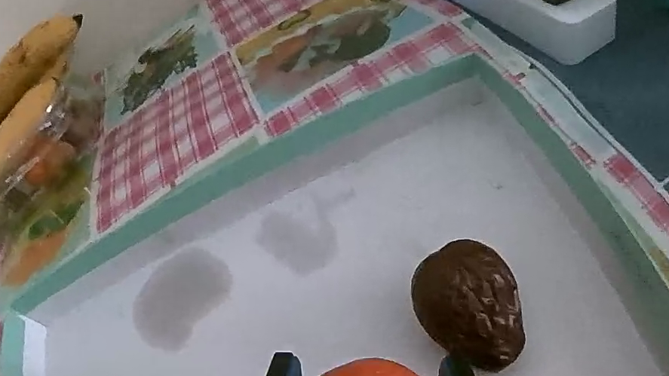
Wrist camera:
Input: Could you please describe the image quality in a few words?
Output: Somewhat soft and grainy
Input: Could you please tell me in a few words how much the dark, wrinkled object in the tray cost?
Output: I can't tell from the photo
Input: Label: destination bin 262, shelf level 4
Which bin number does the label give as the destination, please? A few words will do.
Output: Bin 262
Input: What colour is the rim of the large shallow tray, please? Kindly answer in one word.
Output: Green
